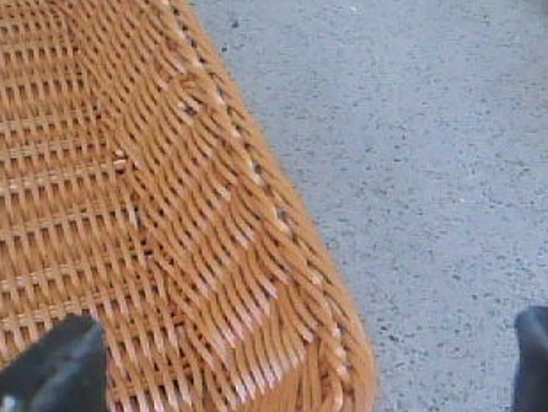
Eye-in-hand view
Query: Could you check if the surface at (426, 11) is closer to the camera than 100 cm?
Options: No | Yes
Result: Yes
Query: What distance separates the surface at (399, 139) from the camera?
Options: 41.5 cm | 67.2 cm | 175.9 cm | 108.7 cm
Result: 41.5 cm
Query: From the camera, how far is the surface at (135, 2)?
Options: 20.5 cm | 37.4 cm | 68.2 cm
Result: 37.4 cm
Query: From the camera's point of view, is the surface at (94, 6) more than 93 cm away?
Options: Yes | No
Result: No
Query: How far is the surface at (94, 6) away from the surface at (135, 2)?
Options: 7.0 cm | 3.9 cm | 12.7 cm
Result: 3.9 cm
Query: Looking at this photo, what's the depth of the surface at (201, 251)?
Options: 66.2 cm | 31.2 cm
Result: 31.2 cm
